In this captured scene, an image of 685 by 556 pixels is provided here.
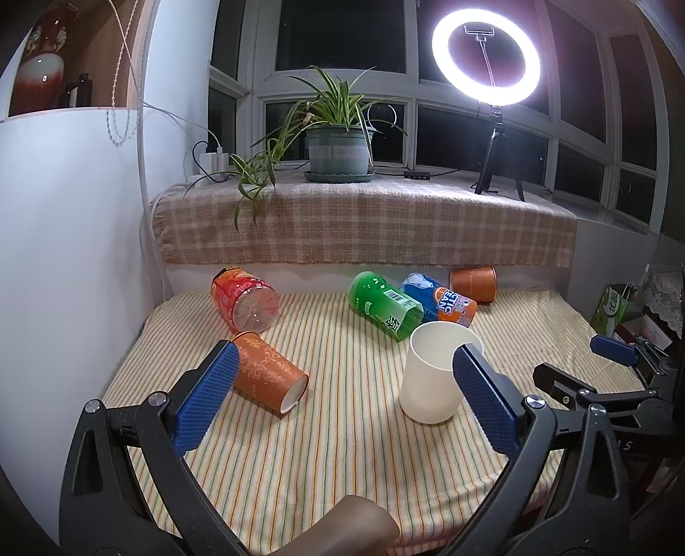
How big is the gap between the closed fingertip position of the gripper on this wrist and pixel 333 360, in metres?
0.230

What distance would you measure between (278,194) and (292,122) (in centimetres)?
13.1

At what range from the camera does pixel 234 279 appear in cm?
37.3

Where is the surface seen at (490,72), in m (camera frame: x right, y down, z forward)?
(0.329, -0.444, 0.396)

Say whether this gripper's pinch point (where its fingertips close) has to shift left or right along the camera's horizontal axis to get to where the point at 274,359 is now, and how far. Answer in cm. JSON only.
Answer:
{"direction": "left", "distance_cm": 7.4}

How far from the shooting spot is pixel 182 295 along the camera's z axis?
47.3cm

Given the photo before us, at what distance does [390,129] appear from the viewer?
1082 millimetres

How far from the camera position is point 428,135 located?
3.519 ft

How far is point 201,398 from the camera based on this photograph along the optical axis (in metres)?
0.073

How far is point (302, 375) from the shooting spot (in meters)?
0.258

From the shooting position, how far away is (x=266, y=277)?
1.606ft

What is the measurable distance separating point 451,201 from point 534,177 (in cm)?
125.9

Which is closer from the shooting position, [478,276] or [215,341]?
[215,341]

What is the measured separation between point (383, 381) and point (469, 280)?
0.259 meters

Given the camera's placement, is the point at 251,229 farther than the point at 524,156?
No

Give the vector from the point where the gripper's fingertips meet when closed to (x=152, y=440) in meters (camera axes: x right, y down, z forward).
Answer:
(-0.051, 0.011, -0.085)

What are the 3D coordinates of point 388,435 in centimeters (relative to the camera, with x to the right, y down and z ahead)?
(4.7, 17.4, 23.5)

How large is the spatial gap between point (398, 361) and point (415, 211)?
0.248 meters

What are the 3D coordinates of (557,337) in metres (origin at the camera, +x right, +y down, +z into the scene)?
(0.384, 0.120, 0.348)

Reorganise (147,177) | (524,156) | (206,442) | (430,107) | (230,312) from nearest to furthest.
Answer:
(206,442) → (230,312) → (147,177) → (430,107) → (524,156)

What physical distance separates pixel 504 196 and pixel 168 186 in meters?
0.751

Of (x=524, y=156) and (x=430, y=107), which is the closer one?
(x=430, y=107)

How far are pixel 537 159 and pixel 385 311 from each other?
147.5cm

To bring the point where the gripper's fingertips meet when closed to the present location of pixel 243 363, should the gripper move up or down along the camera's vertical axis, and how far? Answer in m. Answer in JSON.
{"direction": "down", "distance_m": 0.063}

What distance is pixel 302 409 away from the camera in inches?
10.50

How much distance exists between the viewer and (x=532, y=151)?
3.614ft

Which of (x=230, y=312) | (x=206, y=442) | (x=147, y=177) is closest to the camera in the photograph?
(x=206, y=442)
